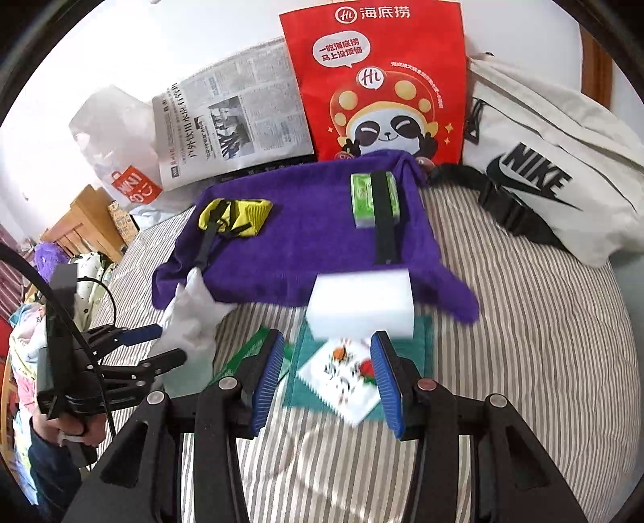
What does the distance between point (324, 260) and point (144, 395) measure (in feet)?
0.75

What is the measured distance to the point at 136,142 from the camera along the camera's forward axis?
0.899ft

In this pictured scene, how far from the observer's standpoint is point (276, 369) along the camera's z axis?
98mm

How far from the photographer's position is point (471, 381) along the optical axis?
0.559 feet

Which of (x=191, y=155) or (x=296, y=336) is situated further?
(x=191, y=155)

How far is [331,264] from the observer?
26.8cm

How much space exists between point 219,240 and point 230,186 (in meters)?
0.10

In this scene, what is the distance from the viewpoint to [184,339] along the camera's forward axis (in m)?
0.22

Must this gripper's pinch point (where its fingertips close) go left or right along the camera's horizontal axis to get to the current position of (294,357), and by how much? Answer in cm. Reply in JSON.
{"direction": "left", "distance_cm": 3.0}

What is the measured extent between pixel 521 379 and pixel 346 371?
0.16 metres

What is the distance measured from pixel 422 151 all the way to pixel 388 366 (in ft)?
1.07

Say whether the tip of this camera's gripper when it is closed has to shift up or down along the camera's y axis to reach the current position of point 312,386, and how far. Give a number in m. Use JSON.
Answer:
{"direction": "down", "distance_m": 0.053}

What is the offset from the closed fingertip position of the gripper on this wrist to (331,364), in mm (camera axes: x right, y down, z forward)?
(2, 36, 58)

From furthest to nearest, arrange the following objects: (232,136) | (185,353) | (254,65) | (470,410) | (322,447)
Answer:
(232,136) > (254,65) > (185,353) > (322,447) > (470,410)

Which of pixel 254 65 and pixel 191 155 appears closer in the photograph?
pixel 254 65

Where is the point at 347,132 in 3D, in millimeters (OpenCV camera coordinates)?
(30, -201, 313)

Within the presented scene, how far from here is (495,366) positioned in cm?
17.0

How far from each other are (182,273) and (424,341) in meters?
0.30

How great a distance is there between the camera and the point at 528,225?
0.23 metres

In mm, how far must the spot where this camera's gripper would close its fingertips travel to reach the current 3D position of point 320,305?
61

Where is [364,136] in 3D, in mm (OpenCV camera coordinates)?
(53, -195, 311)

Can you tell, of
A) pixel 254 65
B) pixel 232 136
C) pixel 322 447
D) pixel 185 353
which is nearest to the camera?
pixel 322 447

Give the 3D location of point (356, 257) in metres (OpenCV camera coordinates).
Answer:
(0.031, -0.017, 0.268)

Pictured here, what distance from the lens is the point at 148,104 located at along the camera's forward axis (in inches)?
11.00

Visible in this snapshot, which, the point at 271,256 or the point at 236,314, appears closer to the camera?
the point at 236,314

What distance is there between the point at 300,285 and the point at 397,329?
0.10m

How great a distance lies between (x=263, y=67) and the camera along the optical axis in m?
0.25
